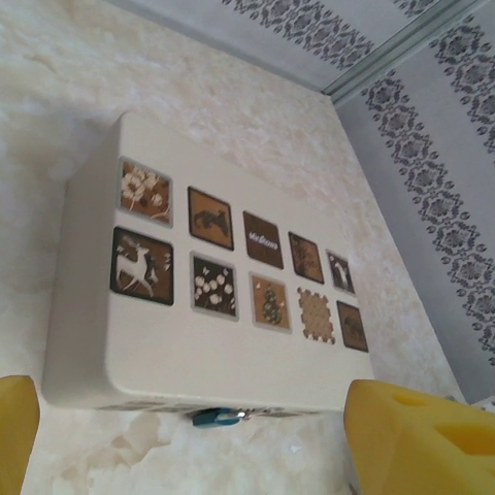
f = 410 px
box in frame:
true
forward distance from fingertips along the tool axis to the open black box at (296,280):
not in this picture
